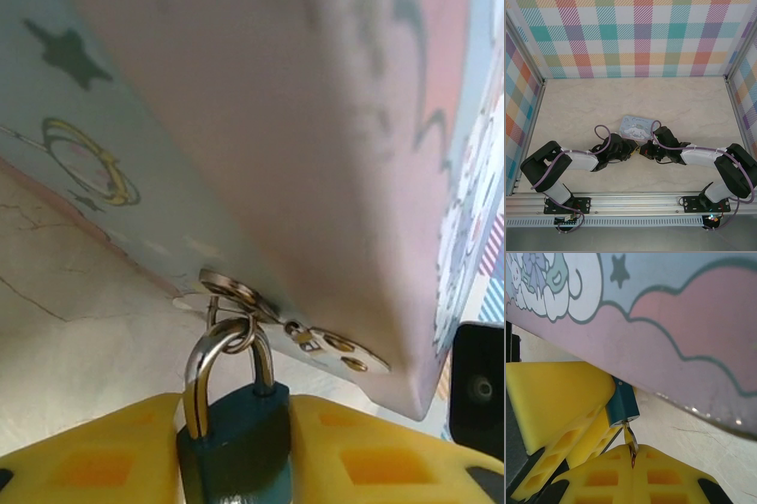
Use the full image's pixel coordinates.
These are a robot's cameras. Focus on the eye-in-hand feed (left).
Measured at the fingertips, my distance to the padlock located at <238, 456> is 1.0 cm.
